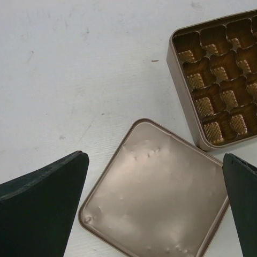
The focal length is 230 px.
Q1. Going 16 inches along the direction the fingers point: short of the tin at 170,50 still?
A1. No

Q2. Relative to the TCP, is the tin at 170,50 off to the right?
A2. Yes

